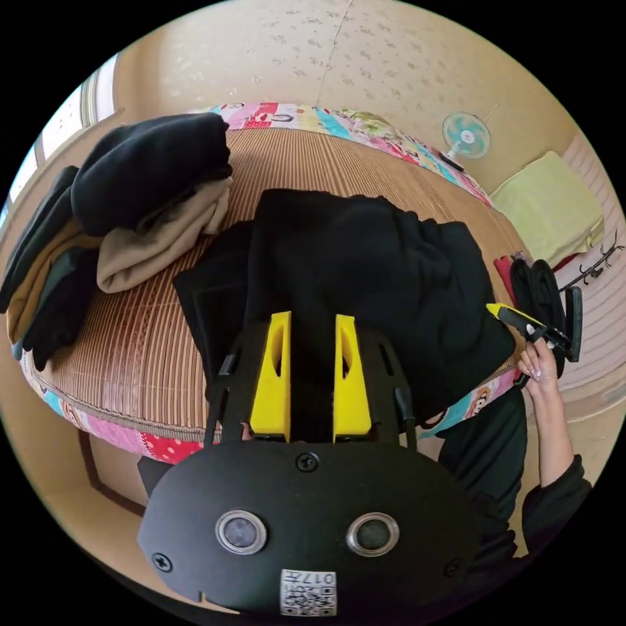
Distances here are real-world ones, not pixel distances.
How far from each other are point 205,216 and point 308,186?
249mm

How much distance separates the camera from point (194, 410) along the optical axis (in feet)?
0.573

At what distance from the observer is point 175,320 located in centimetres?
20.8

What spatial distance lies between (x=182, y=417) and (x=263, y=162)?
58.0 centimetres

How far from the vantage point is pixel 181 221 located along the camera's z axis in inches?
8.26

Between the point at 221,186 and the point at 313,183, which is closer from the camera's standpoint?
the point at 221,186

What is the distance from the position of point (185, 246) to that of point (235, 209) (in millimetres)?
121

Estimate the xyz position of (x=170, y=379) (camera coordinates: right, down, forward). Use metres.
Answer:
(-0.184, 0.078, 0.181)

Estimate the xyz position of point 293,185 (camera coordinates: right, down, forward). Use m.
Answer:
(-0.052, -0.302, 0.352)

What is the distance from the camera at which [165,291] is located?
21.9 cm

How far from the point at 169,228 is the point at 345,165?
1.726 feet

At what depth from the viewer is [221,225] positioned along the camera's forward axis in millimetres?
275

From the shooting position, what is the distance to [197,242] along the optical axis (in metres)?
0.259

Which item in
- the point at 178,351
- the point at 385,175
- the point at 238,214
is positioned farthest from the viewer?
the point at 385,175

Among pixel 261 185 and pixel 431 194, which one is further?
pixel 431 194

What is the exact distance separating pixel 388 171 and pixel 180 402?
0.851 m

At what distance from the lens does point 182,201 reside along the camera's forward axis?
0.198m

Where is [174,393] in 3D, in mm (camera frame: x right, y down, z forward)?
(-175, 93, 176)

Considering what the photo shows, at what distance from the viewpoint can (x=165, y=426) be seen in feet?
0.517

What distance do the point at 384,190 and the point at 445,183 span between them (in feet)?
2.165

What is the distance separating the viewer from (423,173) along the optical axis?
0.635 metres

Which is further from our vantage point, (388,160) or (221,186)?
(388,160)

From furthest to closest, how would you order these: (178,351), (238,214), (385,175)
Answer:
(385,175)
(238,214)
(178,351)
